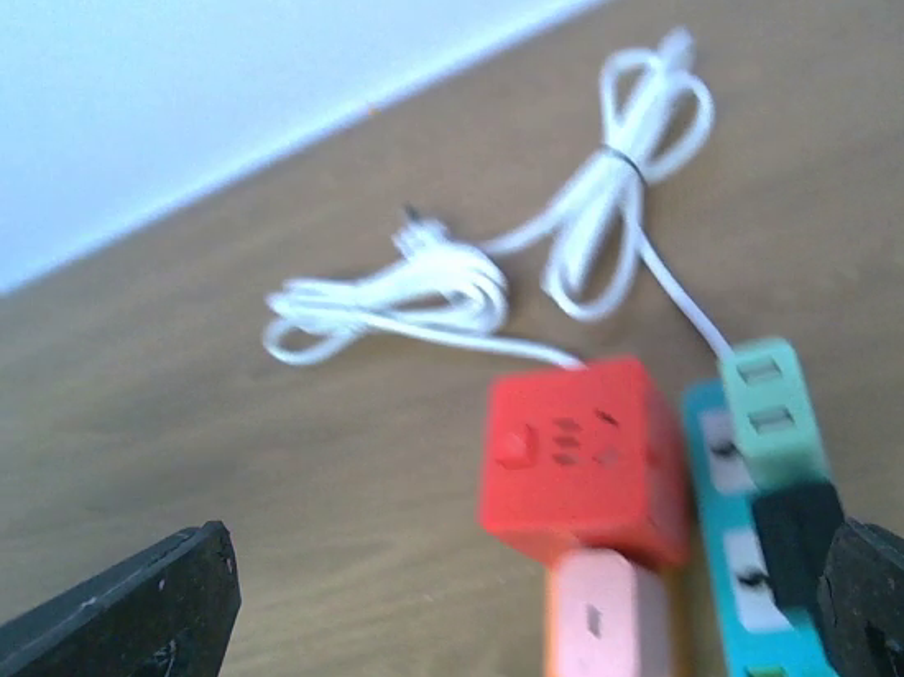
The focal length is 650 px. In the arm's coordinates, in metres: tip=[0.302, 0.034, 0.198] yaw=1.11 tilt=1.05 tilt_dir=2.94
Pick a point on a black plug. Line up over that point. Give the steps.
Black plug: at (797, 539)
Where the gripper would land: (725, 650)
Gap right in the image ≈ 0.033 m
Gap up in the image ≈ 0.024 m
Image right, in the arm's axes = (cos(yaw), sin(yaw)) = (cos(1.11), sin(1.11)) = (0.445, 0.896)
Image up, in the arm's axes = (-sin(yaw), cos(yaw)) = (-0.896, 0.445)
Move = gap right × image right + gap up × image up = 0.033 × (0.445, 0.896) + 0.024 × (-0.896, 0.445) = (-0.007, 0.040) m
Goal = tip + move = (0.302, 0.034) + (-0.007, 0.040) = (0.295, 0.074) m
Distance to move = √((-0.007)² + 0.040²) = 0.041 m
Lined up to begin with (within 0.02 m)? 0.041 ≥ 0.02, so no
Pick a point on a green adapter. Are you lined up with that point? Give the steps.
Green adapter: at (770, 409)
Where the gripper would land: (725, 650)
Gap right in the image ≈ 0.033 m
Gap up in the image ≈ 0.067 m
Image right, in the arm's axes = (cos(yaw), sin(yaw)) = (cos(1.11), sin(1.11)) = (0.445, 0.896)
Image up, in the arm's axes = (-sin(yaw), cos(yaw)) = (-0.896, 0.445)
Move = gap right × image right + gap up × image up = 0.033 × (0.445, 0.896) + 0.067 × (-0.896, 0.445) = (-0.045, 0.059) m
Goal = tip + move = (0.302, 0.034) + (-0.045, 0.059) = (0.257, 0.093) m
Distance to move = √((-0.045)² + 0.059²) = 0.074 m
Lined up (within 0.02 m)? 0.074 ≥ 0.02, so no
